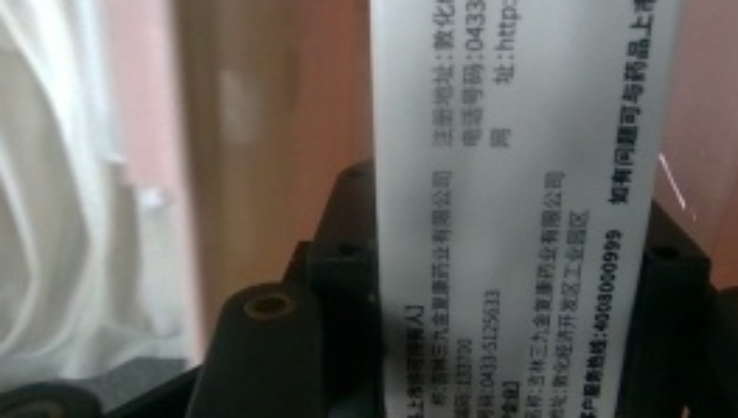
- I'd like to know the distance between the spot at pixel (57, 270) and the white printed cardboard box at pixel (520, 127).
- 0.283 meters
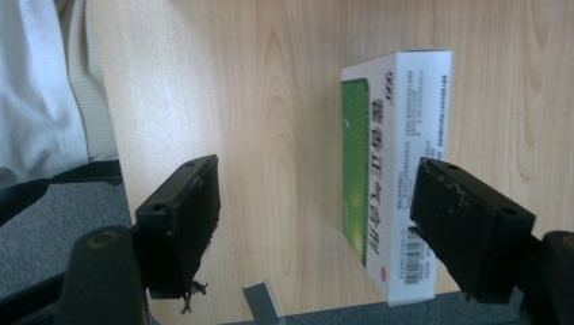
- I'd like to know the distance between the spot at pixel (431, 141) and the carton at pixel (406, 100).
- 0.026 meters
